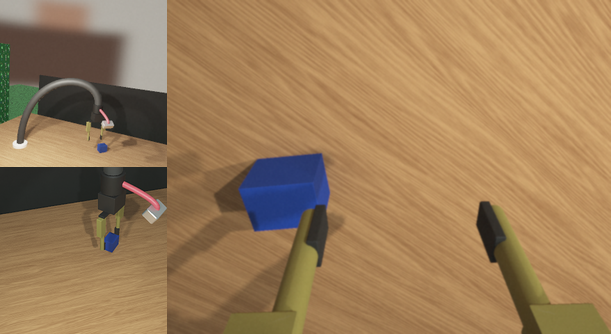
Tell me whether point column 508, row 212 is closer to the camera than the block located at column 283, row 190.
No
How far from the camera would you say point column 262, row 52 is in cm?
Approximately 23.2 cm.
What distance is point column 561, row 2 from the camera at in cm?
Its depth is about 22.1 cm.
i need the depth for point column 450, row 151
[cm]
About 27.4 cm.
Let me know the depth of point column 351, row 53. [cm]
23.4 cm.
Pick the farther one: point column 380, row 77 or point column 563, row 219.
My answer is point column 563, row 219.
